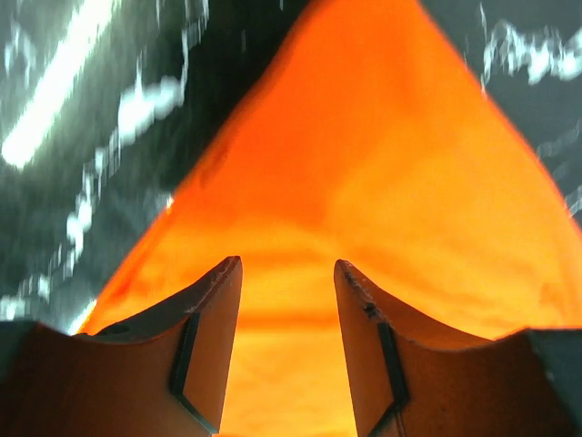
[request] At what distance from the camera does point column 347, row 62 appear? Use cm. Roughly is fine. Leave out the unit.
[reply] 14
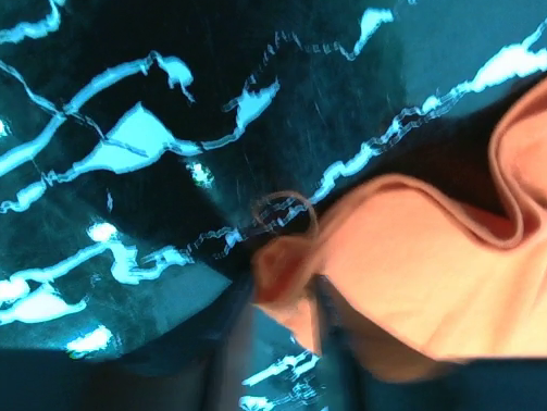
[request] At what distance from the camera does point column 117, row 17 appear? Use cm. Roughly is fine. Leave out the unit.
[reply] 8
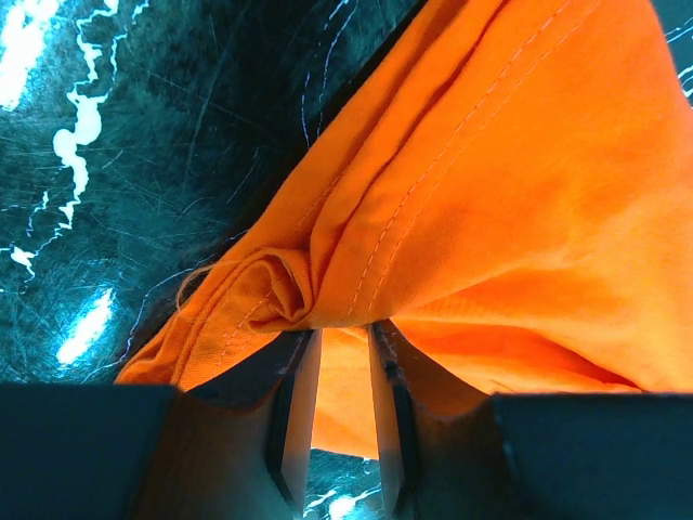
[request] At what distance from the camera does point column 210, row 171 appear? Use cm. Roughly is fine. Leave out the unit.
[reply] 11
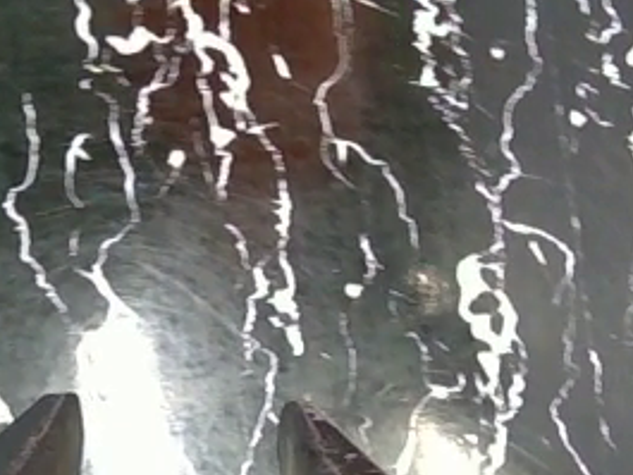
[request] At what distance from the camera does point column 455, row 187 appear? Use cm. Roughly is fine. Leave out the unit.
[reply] 41
